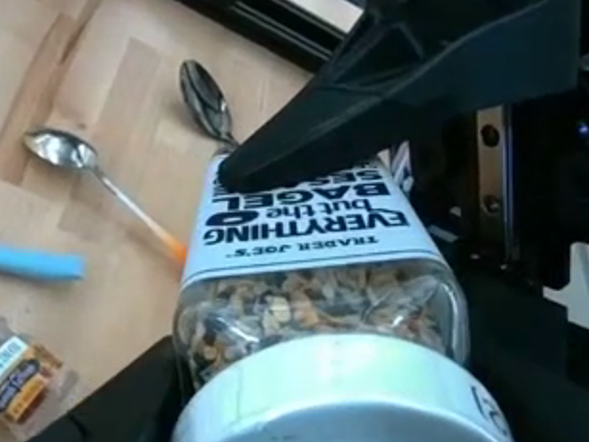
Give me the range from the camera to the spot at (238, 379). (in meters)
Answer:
0.068 m
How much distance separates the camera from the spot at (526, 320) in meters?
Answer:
0.161 m
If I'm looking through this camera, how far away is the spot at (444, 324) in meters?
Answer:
0.086 m
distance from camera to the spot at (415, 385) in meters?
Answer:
0.064 m
